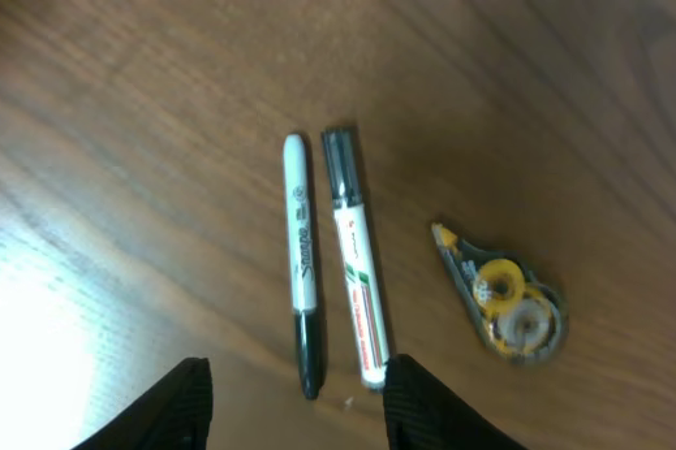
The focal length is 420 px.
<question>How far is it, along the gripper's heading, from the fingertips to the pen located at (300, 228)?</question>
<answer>4.7 inches from the fingertips.</answer>
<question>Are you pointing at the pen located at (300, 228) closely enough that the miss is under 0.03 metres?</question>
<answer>yes</answer>
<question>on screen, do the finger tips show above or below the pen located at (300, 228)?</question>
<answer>The finger tips appear below the pen located at (300, 228) in the photo.</answer>
